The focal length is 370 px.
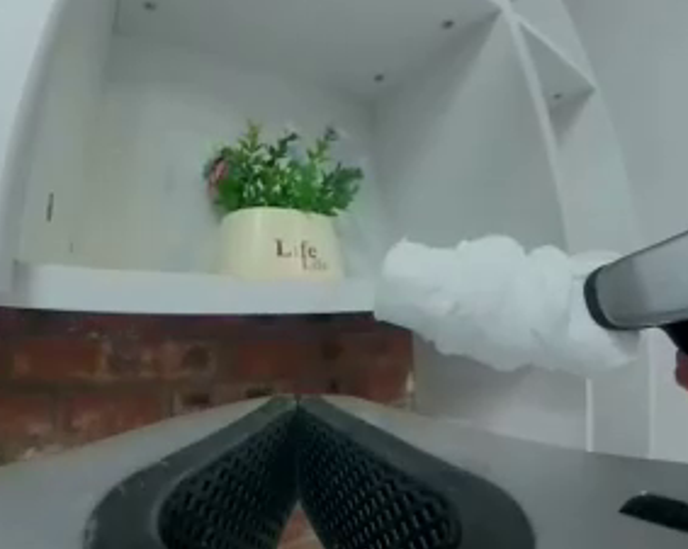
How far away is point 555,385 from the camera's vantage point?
34.3cm

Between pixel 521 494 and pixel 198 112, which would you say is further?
pixel 198 112

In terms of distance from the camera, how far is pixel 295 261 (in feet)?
1.00

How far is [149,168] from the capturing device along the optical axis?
1.094ft

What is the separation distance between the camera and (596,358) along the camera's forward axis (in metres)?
0.13

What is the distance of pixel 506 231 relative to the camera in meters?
0.37

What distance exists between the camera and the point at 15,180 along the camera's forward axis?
0.270 ft

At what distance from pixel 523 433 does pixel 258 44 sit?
20.69 inches

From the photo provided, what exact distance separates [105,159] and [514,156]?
0.42m

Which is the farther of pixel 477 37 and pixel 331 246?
pixel 477 37

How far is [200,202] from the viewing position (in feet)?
1.19

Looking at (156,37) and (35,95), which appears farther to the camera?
(156,37)

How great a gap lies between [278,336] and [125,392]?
0.647 ft

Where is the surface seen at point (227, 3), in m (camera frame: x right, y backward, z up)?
(-0.116, -0.306, 0.282)

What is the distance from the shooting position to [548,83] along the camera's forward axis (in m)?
0.50

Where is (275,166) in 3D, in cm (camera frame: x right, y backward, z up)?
(-6.3, -33.1, 10.2)

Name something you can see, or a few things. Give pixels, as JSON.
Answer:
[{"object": "pack", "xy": [497, 304]}]

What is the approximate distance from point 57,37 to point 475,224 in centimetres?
40.0
